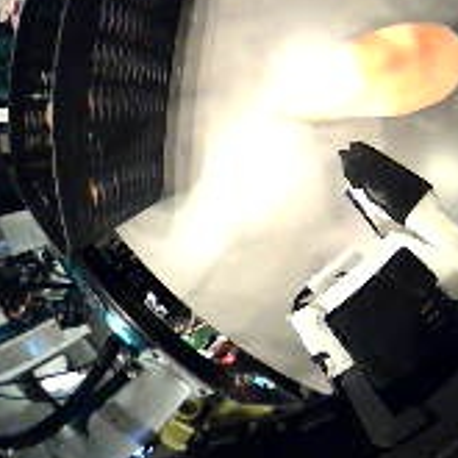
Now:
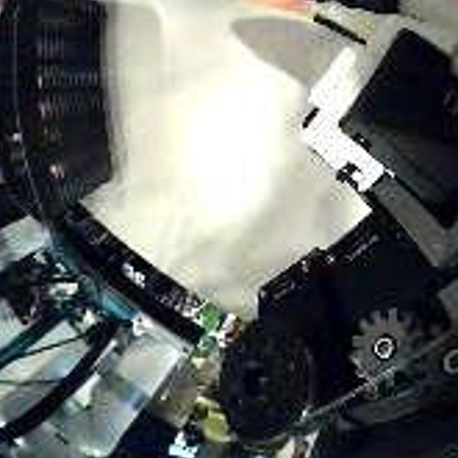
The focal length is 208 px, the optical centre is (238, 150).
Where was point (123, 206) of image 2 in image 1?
[165, 236]
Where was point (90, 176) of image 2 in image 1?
[135, 199]
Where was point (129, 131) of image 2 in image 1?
[201, 155]
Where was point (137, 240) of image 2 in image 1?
[173, 275]
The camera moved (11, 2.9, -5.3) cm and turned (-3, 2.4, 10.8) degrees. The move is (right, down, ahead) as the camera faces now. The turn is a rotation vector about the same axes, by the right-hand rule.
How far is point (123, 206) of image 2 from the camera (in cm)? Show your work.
In image 1: (165, 236)
Lens distortion: too large to triangulate
Estimated depth ≈ 33.6 cm
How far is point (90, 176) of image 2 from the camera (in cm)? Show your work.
In image 1: (135, 199)
Lens distortion: too large to triangulate
Estimated depth ≈ 27.6 cm
